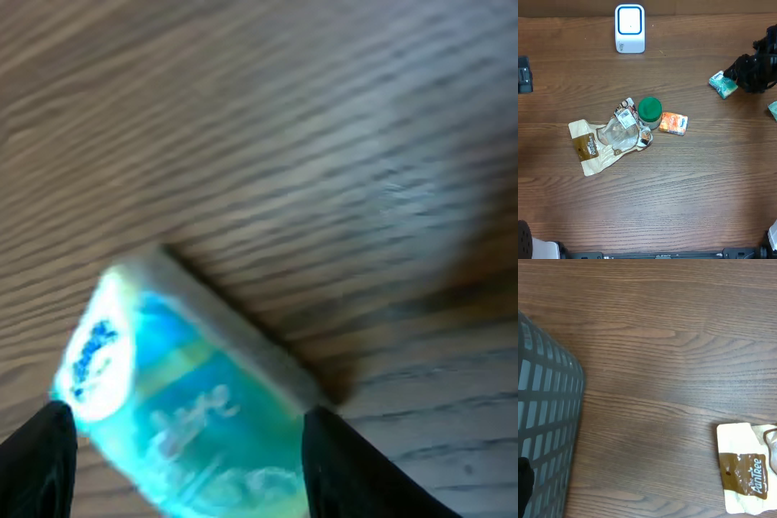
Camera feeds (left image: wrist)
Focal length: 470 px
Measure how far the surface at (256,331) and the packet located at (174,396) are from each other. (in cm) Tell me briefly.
Roughly 3.1 cm in a straight line.

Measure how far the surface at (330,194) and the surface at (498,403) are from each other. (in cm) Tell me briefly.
Roughly 6.2 cm in a straight line.

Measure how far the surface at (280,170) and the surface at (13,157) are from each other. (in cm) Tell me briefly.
Roughly 10.1 cm in a straight line.

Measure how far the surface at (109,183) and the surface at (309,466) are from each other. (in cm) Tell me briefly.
Roughly 10.1 cm in a straight line.

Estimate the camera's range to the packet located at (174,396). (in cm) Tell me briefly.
11.0 cm, roughly.

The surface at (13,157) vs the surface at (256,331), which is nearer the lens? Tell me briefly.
The surface at (256,331), it seems.

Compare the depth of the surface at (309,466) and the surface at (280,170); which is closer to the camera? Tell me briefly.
Should be the surface at (309,466).

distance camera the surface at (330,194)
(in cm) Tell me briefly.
That's 12.0 cm.

